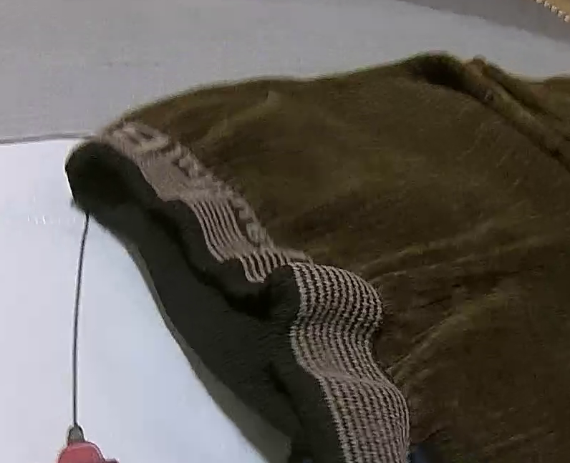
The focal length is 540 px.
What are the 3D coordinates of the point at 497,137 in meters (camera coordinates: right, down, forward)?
(0.143, -0.069, 0.346)

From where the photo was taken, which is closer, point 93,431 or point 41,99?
point 93,431

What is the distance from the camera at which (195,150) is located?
0.856ft

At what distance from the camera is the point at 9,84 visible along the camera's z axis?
1.200ft

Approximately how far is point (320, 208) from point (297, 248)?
1.24 inches

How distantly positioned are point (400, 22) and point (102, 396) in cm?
63.8

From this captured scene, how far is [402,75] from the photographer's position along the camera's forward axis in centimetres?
44.8

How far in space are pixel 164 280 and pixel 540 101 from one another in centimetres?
35.8

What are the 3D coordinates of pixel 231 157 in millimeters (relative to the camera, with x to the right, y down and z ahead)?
(-27, -37, 265)

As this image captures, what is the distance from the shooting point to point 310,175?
0.897 ft

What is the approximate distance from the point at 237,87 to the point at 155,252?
163 mm

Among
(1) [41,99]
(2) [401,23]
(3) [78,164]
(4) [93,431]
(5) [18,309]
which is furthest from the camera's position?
(2) [401,23]

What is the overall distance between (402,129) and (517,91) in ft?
0.498

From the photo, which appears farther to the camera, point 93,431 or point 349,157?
point 349,157

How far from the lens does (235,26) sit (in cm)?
53.0

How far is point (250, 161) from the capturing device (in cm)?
26.8

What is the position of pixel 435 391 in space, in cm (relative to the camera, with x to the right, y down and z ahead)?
(5.1, 5.4, 17.1)

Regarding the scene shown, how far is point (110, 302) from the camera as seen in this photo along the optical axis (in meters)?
0.209

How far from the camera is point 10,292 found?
0.675 ft

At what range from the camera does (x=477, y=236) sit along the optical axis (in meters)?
0.253

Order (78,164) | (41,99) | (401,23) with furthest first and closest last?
(401,23) > (41,99) > (78,164)

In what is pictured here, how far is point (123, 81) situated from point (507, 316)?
31.7cm

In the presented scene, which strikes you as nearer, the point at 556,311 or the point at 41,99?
the point at 556,311
